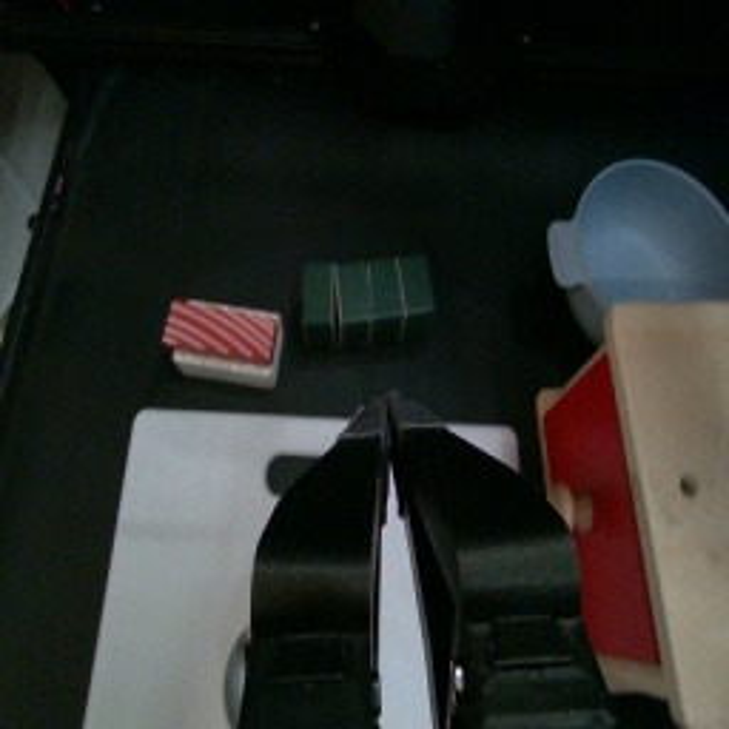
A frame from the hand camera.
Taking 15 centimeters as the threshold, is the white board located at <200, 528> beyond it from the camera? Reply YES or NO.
YES
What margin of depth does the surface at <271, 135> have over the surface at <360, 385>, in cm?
7.3 centimeters
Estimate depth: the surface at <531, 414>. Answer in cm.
33.7 centimeters
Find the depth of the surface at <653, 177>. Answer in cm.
35.4 centimeters
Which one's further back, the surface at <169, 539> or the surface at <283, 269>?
The surface at <283, 269>
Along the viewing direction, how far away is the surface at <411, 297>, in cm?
32.3 centimeters
